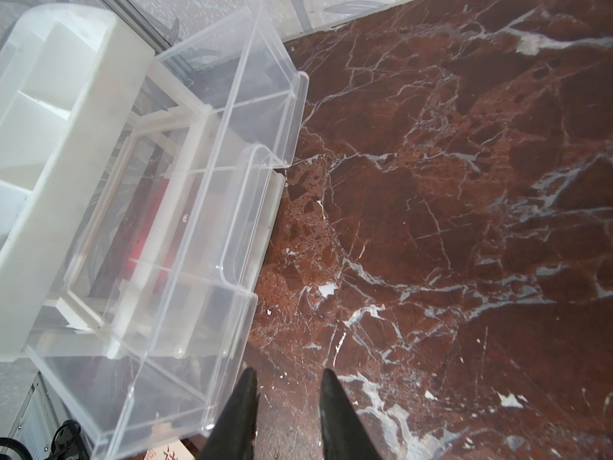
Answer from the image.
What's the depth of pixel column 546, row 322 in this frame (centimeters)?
I'd say 19.9 centimeters.
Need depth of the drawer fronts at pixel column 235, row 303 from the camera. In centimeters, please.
About 14.7 centimeters from the camera.
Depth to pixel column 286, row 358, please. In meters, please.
It's roughly 0.279 meters from the lens.
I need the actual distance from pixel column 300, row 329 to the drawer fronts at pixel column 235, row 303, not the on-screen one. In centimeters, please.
My estimate is 15.2 centimeters.
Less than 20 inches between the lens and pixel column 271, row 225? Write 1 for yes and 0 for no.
1
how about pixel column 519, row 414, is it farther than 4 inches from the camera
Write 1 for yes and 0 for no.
1
